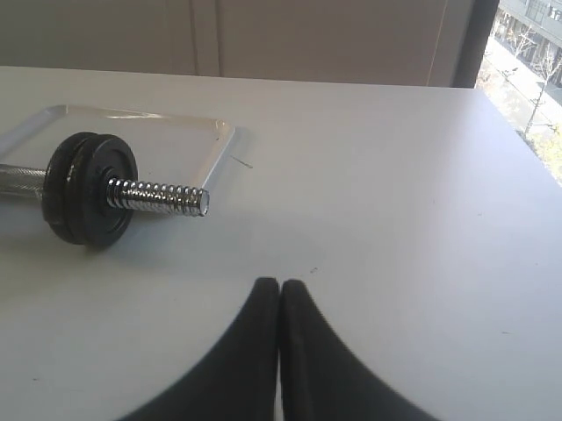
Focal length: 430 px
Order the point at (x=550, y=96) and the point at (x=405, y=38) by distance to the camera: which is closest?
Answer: point at (x=405, y=38)
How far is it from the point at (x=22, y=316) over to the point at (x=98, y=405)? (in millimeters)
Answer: 109
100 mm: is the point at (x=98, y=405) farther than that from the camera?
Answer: Yes
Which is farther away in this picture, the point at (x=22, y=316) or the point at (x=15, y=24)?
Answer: point at (x=15, y=24)
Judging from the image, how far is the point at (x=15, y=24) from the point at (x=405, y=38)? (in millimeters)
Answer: 734
